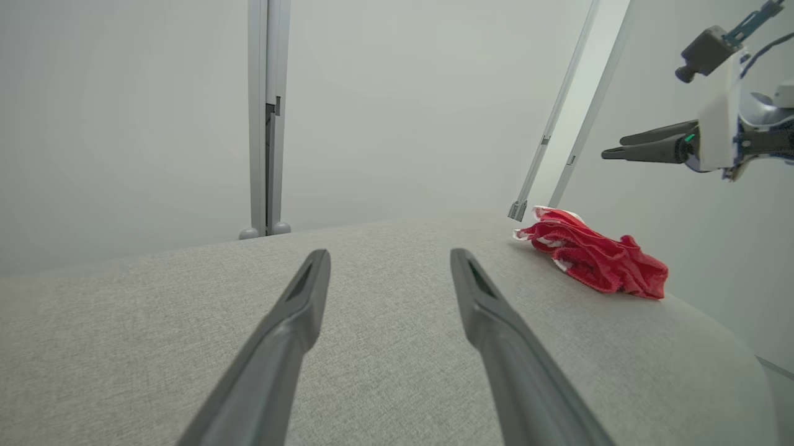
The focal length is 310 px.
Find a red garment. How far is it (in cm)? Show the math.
Location: (608, 264)
Endpoints: (582, 282), (600, 235)
Apparent size = sqrt((600 - 582)**2 + (282 - 235)**2) = 50 px
True size ~ 6.5 cm
Distance = focal length * true size / apparent size = 310 * 6.5 / 50 = 40.3 cm
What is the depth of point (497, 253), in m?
0.43
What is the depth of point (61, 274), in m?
0.25
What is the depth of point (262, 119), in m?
0.56
